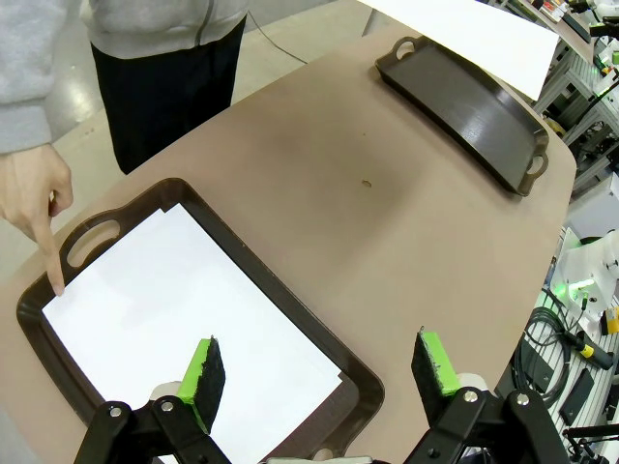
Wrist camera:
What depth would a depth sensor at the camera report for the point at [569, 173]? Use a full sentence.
Along the camera's viewing axis, the point at [569, 173] is 685 millimetres out.
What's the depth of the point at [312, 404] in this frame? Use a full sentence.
As far as I can tell, the point at [312, 404] is 376 millimetres from the camera.
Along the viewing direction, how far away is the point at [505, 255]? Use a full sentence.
From where the picture was taken, the point at [505, 255] is about 532 millimetres away.
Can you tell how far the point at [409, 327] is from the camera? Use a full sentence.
The point at [409, 327] is at a depth of 444 millimetres.
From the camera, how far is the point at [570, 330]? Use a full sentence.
As far as I can tell, the point at [570, 330] is 650 millimetres from the camera.
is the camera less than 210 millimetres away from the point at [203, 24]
No
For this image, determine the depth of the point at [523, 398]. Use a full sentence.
The depth at the point at [523, 398] is 82 millimetres.
